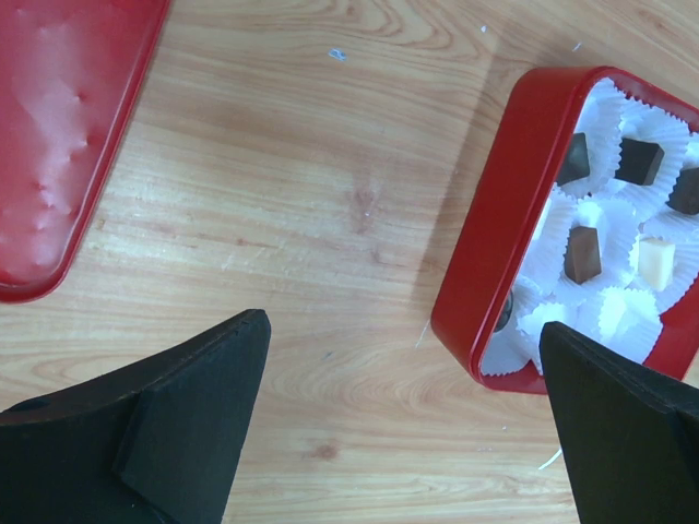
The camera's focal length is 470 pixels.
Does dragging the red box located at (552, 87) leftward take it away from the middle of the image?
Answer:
no
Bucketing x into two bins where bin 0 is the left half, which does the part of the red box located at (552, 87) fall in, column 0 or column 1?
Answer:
column 1
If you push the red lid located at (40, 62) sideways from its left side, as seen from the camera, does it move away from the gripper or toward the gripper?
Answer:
toward the gripper
